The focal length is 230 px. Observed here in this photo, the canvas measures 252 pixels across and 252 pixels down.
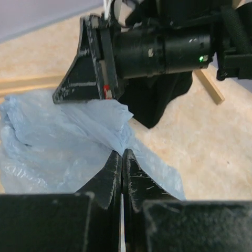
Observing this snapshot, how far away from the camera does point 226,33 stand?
0.222m

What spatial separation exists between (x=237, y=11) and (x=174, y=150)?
0.332 m

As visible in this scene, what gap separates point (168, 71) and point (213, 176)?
0.327 m

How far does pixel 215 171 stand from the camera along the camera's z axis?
50.8cm

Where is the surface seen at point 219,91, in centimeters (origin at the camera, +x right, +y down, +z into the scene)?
(26.0, -9.6, 63.3)

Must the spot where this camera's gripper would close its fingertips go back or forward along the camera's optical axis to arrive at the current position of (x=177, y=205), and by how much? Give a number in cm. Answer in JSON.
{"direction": "back", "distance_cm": 11.6}

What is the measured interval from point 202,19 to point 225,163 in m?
0.394

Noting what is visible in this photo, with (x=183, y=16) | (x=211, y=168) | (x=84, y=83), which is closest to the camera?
(x=183, y=16)

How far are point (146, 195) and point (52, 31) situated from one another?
2.249 feet

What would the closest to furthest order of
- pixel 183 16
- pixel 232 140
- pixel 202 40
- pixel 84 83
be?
1. pixel 183 16
2. pixel 202 40
3. pixel 84 83
4. pixel 232 140

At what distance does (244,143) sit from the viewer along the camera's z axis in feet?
1.882

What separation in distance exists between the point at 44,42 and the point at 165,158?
0.451m

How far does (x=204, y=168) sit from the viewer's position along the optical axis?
508mm

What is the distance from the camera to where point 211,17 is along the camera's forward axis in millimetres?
218

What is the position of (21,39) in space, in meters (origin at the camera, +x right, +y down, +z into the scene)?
(-0.285, -0.236, 0.608)

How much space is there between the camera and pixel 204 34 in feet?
0.770

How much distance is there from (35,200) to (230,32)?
0.238m

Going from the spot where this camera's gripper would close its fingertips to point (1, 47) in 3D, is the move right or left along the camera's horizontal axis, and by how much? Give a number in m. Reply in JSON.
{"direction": "left", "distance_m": 0.320}

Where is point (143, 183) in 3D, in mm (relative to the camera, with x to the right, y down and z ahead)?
(7, 23, 88)

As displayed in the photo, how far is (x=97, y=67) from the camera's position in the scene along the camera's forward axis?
0.860ft

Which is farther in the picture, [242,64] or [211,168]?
[211,168]

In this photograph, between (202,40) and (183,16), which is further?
(202,40)

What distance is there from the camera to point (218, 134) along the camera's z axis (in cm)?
57.3

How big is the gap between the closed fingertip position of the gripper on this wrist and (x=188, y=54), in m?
0.152

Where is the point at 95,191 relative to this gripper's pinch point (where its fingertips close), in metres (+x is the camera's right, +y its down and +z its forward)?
(-0.009, 0.004, -0.068)

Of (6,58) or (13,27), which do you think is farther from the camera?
(13,27)

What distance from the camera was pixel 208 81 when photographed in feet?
2.138
